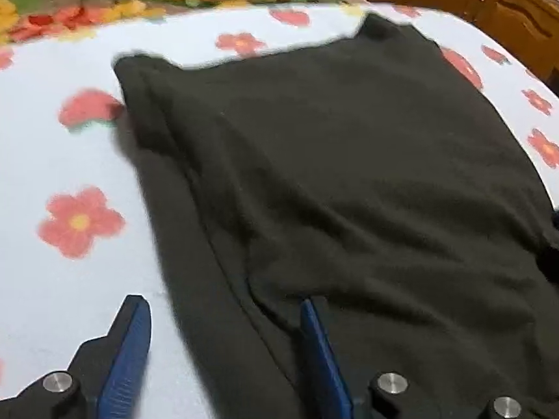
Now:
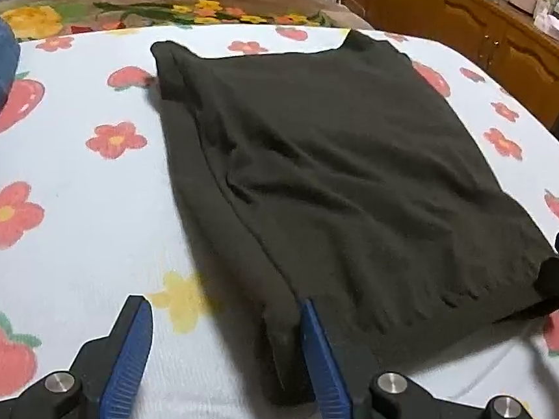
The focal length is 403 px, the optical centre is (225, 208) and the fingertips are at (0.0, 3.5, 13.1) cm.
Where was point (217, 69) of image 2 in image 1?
[208, 88]
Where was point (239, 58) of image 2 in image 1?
[236, 63]
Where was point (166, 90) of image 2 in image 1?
[143, 134]
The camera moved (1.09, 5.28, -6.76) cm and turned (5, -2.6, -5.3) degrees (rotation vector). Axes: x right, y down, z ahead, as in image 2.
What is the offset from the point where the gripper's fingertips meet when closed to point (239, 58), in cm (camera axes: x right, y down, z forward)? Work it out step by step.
Same point in image 1: (236, 63)
Lens distortion: too large to triangulate
Depth by eye: about 29.2 cm
Right of the camera: about 1.1 cm
Down from the camera: about -11.5 cm
From the fingertips = (right, down, depth) - fingertips = (1.1, -11.5, 29.2) - (0.0, 3.5, 13.1) = (1.1, -15.0, 16.1) cm
Is that point where the fingertips would close? no
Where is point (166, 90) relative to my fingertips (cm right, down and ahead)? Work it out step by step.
Same point in image 1: (143, 134)
Lens distortion: small
Corrected for the turn = (143, 134) rotated by (-5, 2.6, 5.3) degrees = (168, 164)
Shift in y = 164 - 90 = 74 px
Pixels from centre = 164 - 208 = -44 px
Depth = (focal length * move down - pixels from centre * move ahead) / shift = (403 * 5.28 - (-44) * (-6.76)) / 74 = (2127.84 - 297.44) / 74 = 1830.4 / 74 = 24.7 cm
Right of the camera: about -3.7 cm
Down from the camera: about -7.5 cm
From the fingertips = (right, down, depth) - fingertips = (-3.7, -7.5, 24.7) - (0.0, 3.5, 13.1) = (-3.7, -11.0, 11.6) cm
Is that point where the fingertips would close? no
